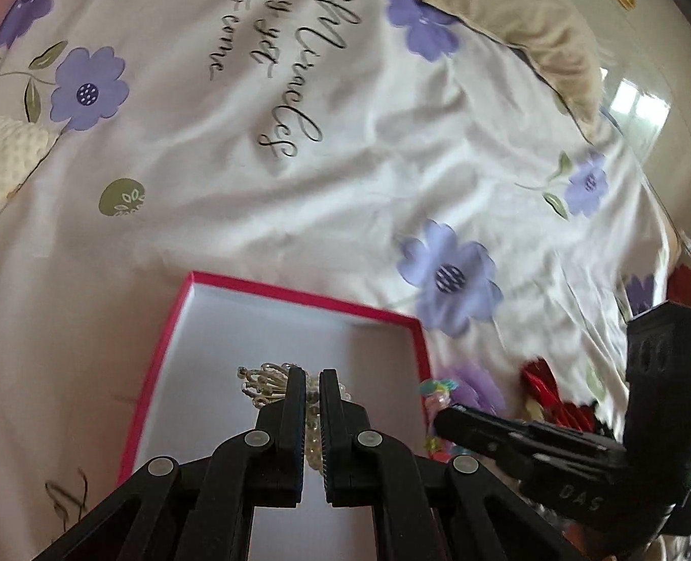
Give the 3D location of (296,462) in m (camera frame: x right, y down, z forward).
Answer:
(-0.012, 0.046, 0.070)

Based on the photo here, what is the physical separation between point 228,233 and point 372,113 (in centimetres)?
24.0

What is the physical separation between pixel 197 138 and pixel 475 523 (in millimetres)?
411

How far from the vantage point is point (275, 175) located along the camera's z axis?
0.34 meters

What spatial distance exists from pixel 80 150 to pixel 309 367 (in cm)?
39.1

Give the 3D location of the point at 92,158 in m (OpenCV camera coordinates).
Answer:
(-0.302, -0.158, 0.270)

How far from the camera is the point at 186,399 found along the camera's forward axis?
0.19 m

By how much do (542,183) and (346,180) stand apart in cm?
41.5

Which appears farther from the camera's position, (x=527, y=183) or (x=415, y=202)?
(x=527, y=183)

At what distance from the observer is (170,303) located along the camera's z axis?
0.762 ft

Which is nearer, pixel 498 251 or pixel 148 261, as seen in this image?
pixel 148 261

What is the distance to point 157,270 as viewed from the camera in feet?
0.80

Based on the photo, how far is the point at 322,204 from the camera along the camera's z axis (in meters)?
0.34

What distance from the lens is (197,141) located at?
1.061ft

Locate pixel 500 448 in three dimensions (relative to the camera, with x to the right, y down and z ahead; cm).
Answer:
(7.9, 8.1, 12.6)

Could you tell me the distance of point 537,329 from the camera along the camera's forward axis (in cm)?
37.4

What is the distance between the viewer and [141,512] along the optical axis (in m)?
0.04

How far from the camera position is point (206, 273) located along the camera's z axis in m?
0.24

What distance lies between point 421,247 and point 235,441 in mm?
340

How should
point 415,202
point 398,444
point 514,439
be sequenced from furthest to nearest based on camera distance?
point 415,202, point 514,439, point 398,444

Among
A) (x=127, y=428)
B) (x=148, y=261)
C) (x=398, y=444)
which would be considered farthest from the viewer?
(x=148, y=261)

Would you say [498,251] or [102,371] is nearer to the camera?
[102,371]

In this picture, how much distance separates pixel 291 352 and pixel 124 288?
157 millimetres
